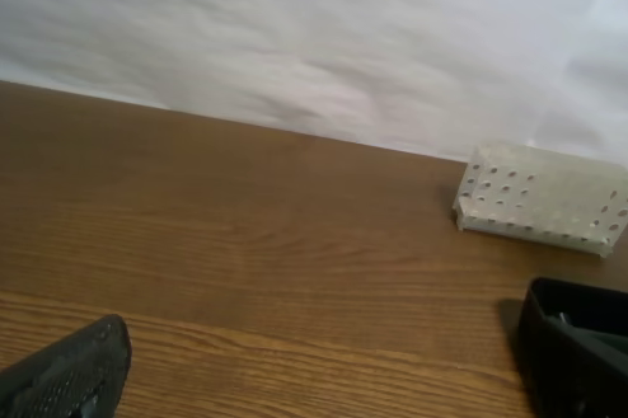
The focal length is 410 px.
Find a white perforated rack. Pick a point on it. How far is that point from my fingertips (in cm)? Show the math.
Where the fingertips would meet: at (328, 342), depth ≈ 9.6 cm
White perforated rack: at (543, 196), depth ≈ 46.0 cm
Ahead = object depth − fingertip depth = 46.0 − 9.6 = 36.4 cm
Right of the fingertips ≈ 24.3 cm
Down from the fingertips ≈ -2.9 cm
Straight-line distance = √(ahead² + right² + down²) = √(36.4² + 24.3² + (-2.9)²) = 43.9 cm
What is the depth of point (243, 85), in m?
0.612
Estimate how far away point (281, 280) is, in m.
0.360
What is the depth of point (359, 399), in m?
0.275
